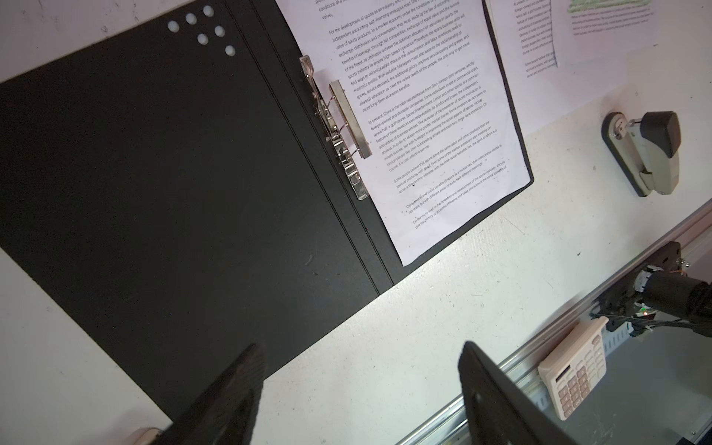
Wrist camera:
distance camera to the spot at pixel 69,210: 198mm
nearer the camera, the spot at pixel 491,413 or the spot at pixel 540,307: the spot at pixel 491,413
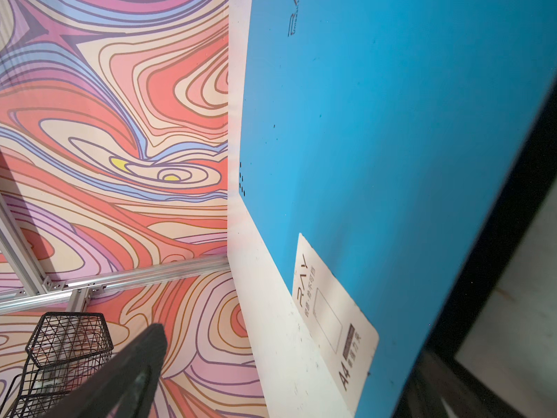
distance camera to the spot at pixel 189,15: 412mm
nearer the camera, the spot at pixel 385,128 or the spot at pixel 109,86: the spot at pixel 385,128
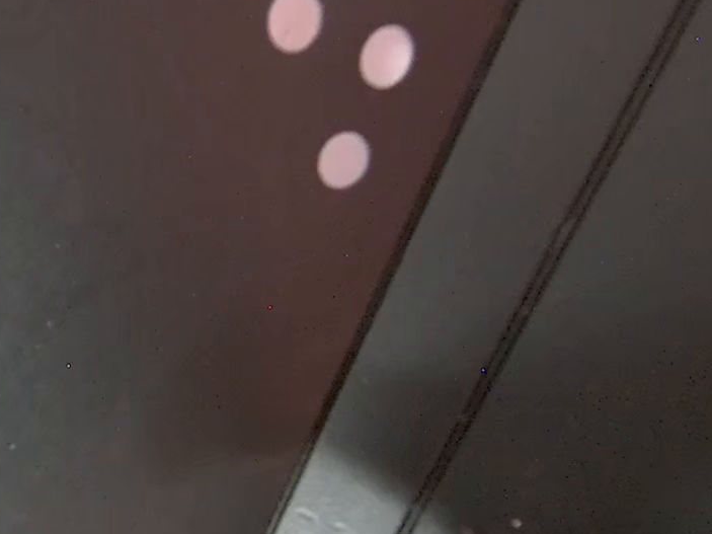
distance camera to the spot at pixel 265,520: 137mm
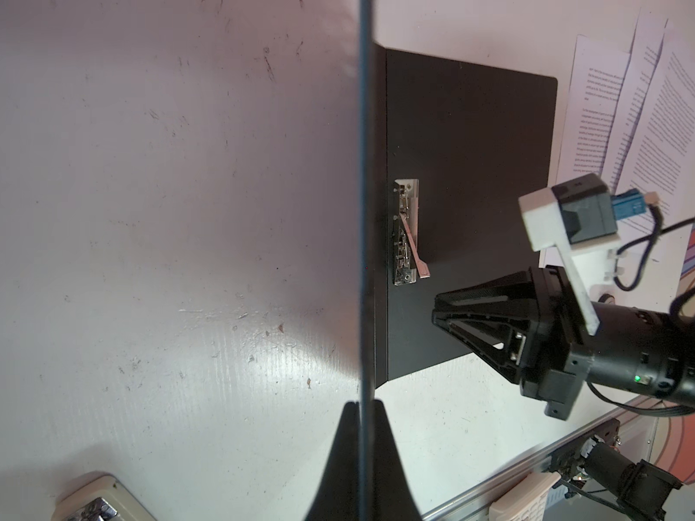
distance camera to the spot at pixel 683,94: 451mm
